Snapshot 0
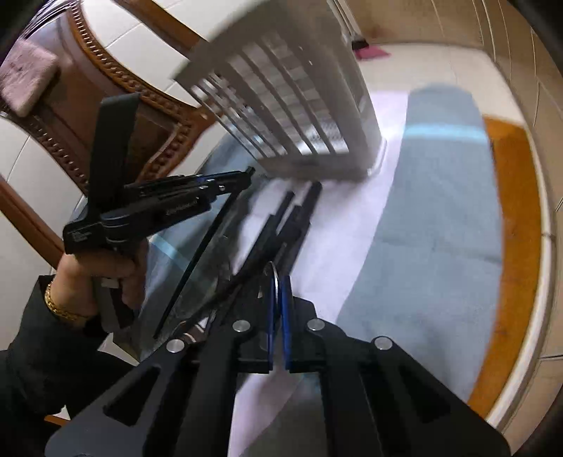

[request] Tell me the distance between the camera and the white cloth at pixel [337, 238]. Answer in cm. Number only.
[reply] 16.2
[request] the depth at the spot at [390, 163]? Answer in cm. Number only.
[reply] 16.5
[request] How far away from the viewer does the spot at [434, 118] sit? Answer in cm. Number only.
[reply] 14.9
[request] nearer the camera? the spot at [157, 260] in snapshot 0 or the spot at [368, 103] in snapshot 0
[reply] spot at [368, 103] in snapshot 0
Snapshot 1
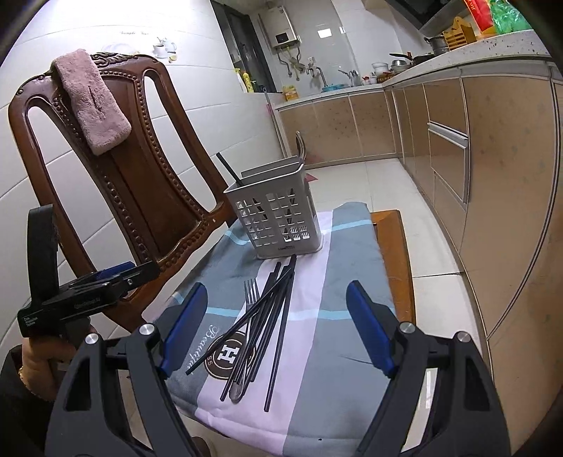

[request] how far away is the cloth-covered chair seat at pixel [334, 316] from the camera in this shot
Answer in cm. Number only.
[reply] 25.7
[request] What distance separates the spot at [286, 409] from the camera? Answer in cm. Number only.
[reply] 16.6
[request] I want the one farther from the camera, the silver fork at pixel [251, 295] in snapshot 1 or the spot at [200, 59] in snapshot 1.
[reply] spot at [200, 59] in snapshot 1
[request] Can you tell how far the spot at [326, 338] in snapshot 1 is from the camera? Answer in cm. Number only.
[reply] 23.3
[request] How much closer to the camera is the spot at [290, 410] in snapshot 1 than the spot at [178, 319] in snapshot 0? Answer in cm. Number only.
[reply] 4.3
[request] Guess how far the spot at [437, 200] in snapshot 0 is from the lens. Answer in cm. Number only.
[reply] 12.4
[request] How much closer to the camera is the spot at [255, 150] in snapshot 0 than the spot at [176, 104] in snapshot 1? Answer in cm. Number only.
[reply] 22.6
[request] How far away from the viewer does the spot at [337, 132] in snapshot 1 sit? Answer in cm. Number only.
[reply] 201.5
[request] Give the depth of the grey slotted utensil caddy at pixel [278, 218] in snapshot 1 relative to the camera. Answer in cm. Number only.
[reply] 38.1
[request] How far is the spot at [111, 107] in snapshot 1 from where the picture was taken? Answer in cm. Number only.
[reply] 27.0
